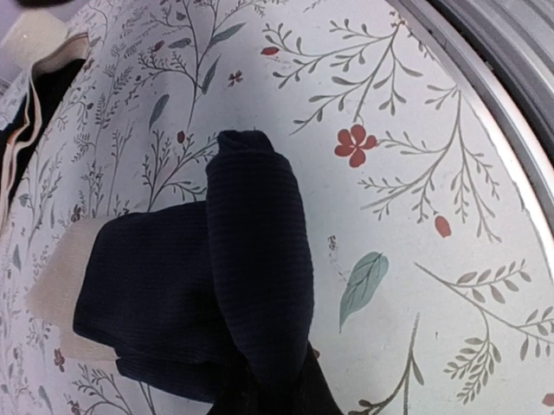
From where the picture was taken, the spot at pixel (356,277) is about 10.4 centimeters away.
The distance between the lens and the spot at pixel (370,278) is 10.2 centimeters.
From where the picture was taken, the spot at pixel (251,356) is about 7.2 centimeters away.
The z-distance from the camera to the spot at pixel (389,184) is 11.0 centimeters.
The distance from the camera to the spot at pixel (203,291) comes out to 9.7 centimeters.
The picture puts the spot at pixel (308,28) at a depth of 15.0 centimeters.
